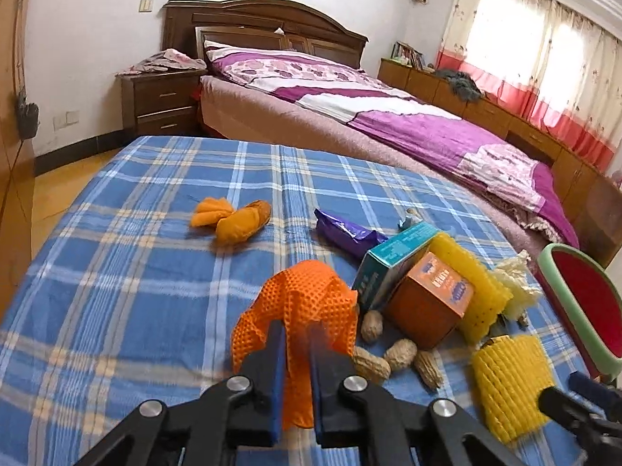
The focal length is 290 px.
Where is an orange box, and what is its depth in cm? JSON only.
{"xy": [431, 306], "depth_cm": 17.4}
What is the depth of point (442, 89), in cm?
252.1
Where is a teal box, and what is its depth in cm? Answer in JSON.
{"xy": [393, 258], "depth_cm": 18.2}
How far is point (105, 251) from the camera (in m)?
0.197
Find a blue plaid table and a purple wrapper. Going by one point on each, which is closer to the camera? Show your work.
Blue plaid table: at (141, 295), depth: about 17.8 cm
Purple wrapper: at (346, 235), depth: about 24.6 cm
Compare the depths: 17.8 < 24.6
Answer: blue plaid table
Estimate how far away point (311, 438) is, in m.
0.132
